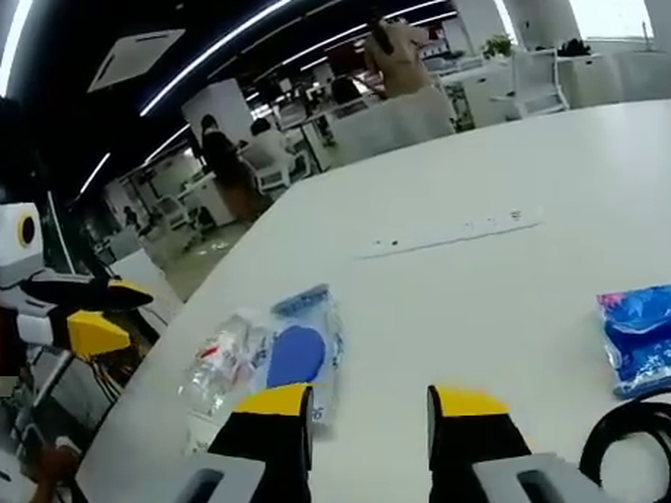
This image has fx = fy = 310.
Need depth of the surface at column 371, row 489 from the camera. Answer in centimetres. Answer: The camera is 19.6 cm from the surface at column 371, row 489.
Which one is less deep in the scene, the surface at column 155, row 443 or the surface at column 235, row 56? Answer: The surface at column 155, row 443, I think.
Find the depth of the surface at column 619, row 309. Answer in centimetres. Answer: About 18.5 cm.
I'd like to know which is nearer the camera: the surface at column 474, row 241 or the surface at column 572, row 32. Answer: The surface at column 474, row 241 is nearer.
